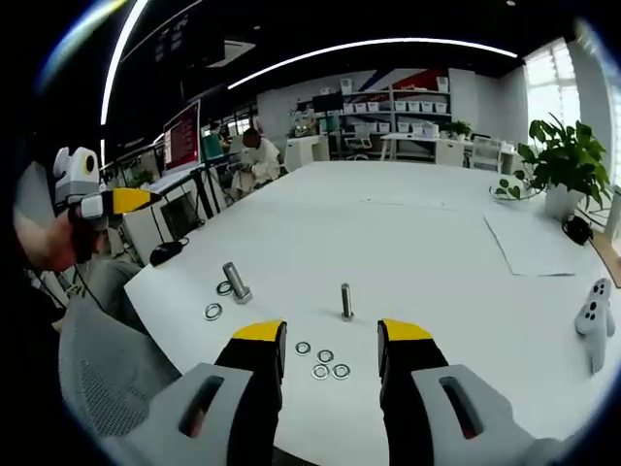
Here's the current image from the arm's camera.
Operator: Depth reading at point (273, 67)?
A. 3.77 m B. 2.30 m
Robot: A
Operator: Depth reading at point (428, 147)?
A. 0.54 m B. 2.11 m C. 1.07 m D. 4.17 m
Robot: D
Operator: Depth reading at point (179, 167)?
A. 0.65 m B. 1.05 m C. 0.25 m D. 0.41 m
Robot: A
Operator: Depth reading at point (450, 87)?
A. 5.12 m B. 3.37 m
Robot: B
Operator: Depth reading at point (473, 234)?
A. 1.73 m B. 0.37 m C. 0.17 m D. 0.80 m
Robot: B
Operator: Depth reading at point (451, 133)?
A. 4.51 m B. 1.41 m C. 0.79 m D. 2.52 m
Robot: D
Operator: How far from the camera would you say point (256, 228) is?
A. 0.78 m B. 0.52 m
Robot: B
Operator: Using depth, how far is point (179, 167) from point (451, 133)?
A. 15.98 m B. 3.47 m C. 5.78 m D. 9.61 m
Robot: B
